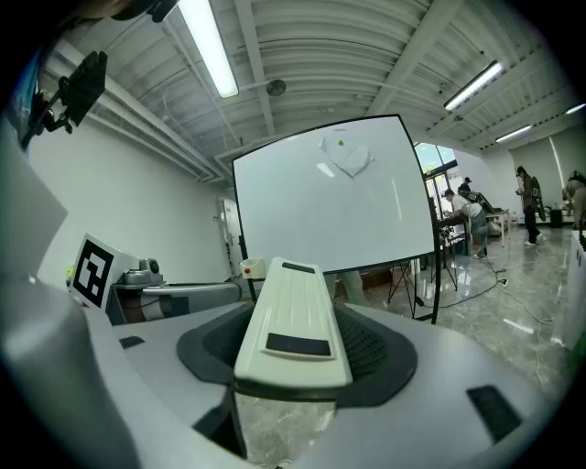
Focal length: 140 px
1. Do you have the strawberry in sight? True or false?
False.
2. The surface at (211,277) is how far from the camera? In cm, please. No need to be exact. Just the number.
247
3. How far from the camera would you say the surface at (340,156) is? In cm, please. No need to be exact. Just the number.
73
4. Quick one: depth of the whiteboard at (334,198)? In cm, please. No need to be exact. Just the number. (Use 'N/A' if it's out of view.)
75
